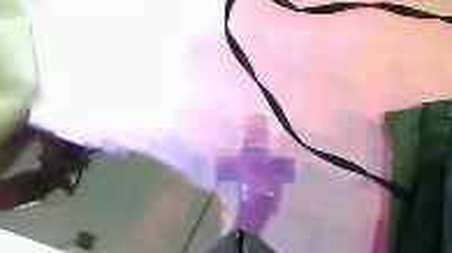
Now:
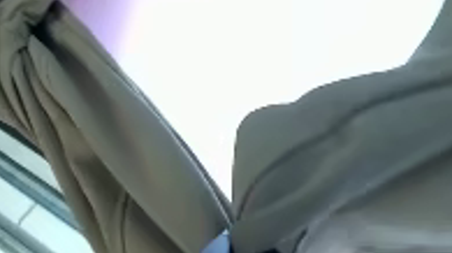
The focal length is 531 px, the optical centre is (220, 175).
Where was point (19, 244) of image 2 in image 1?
out of view
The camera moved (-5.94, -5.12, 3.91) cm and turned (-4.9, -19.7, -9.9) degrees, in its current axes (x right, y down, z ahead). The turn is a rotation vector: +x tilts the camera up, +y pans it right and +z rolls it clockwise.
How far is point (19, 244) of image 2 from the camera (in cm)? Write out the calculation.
Same point in image 1: out of view, so can't triangulate
Depth by eye ≈ 63.7 cm
